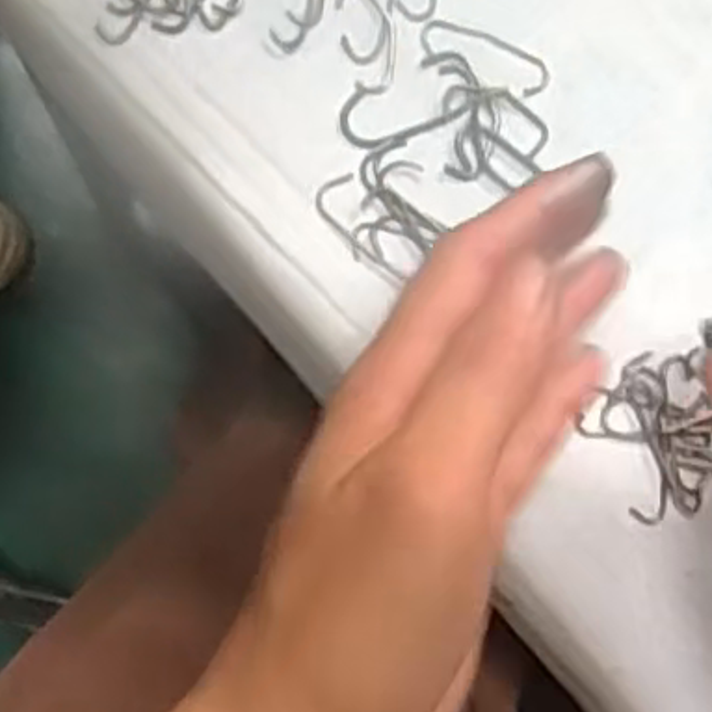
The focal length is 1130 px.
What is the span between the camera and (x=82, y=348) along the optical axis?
1069mm

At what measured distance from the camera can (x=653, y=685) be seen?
12.76 inches

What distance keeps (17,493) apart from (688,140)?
87.9cm

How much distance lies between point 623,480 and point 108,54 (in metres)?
0.18

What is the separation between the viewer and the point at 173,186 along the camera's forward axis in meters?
0.31

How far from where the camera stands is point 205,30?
305 mm

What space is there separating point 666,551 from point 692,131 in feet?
0.39

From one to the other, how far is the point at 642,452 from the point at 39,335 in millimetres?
828

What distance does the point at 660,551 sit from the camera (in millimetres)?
324

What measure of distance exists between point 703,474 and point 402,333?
129 mm

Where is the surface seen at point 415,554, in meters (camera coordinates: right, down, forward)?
(0.010, 0.034, 0.200)

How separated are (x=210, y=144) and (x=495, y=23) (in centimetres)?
8.9

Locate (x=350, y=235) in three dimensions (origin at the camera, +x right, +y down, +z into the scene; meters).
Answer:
(-0.002, -0.034, 0.312)

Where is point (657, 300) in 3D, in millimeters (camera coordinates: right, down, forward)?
(86, -16, 326)

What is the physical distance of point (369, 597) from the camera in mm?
202

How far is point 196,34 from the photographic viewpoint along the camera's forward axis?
30.4 cm

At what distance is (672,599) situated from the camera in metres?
0.32

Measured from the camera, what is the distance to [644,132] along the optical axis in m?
0.32
